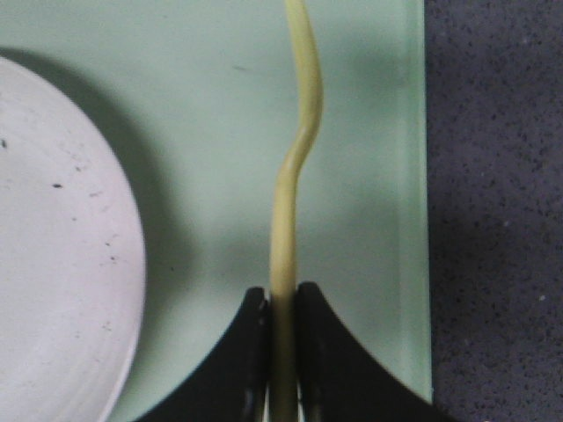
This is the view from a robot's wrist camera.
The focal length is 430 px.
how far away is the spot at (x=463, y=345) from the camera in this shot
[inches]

7.4 in

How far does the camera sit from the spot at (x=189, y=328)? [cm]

18.5 cm

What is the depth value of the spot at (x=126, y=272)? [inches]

7.1 in

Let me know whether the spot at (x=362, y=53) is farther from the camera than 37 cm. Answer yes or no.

no

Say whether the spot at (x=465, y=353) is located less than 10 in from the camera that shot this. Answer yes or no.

yes

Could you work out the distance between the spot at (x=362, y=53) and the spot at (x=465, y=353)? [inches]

5.5 in

